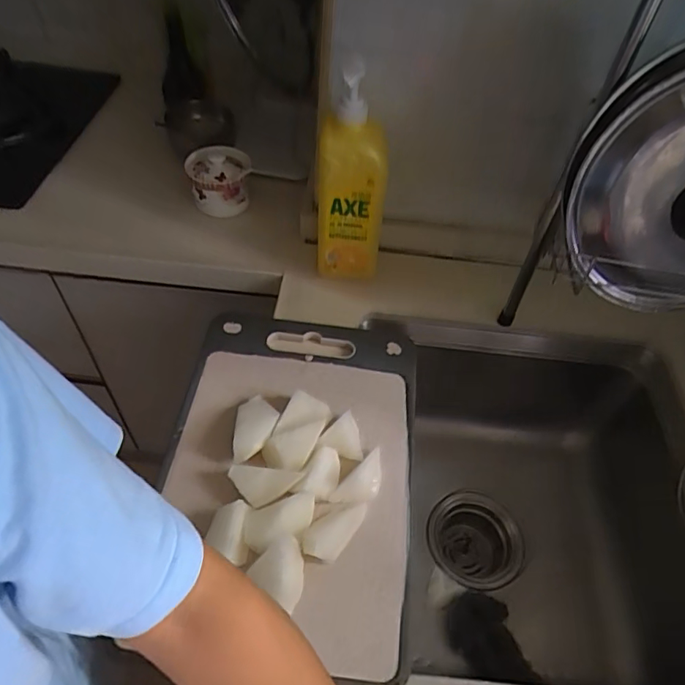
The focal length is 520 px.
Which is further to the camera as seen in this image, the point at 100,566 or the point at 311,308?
the point at 311,308

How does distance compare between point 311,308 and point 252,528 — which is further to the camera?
point 311,308

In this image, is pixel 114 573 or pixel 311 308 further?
pixel 311 308

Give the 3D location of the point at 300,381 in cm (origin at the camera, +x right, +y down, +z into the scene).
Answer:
(-5.1, 4.7, 61.9)

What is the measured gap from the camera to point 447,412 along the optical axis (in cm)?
81.3

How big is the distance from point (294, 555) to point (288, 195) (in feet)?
1.84

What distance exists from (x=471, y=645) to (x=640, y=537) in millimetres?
347

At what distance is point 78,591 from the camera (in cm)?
23.8

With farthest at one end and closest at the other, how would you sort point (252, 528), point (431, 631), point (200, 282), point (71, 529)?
point (200, 282) > point (431, 631) > point (252, 528) > point (71, 529)

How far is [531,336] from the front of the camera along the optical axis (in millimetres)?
721

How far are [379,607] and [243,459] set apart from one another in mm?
191

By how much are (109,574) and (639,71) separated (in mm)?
546

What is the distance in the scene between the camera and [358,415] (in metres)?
0.60

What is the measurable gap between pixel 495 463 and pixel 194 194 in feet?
2.09

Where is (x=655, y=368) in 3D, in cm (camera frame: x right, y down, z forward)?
(43.6, 3.6, 71.8)

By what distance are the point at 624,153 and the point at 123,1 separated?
2.650ft

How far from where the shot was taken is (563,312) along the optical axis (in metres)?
0.68

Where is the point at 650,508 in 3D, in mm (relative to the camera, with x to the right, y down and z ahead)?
(475, 255, 793)

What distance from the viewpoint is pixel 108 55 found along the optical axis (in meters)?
0.93

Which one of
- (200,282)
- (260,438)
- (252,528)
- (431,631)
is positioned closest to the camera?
(252,528)

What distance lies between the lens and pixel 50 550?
0.23m

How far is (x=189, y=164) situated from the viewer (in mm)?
774

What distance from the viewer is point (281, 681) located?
305 mm
